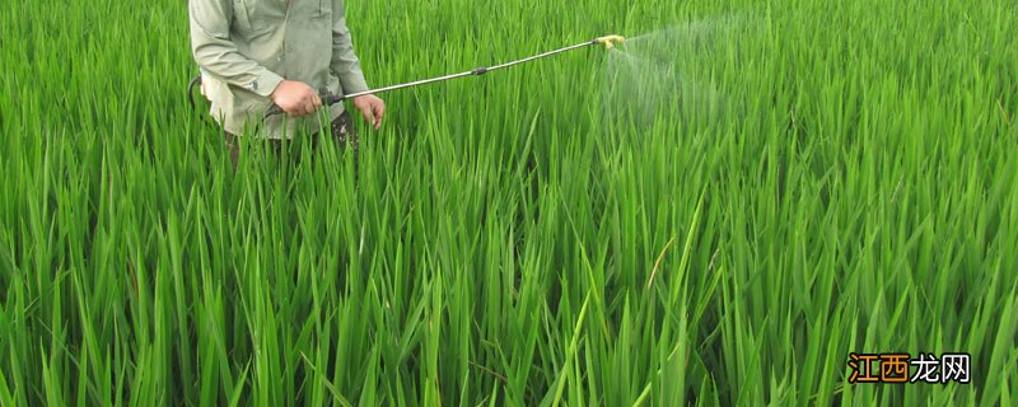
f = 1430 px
Determine the length of the spray wand.
1.05 m
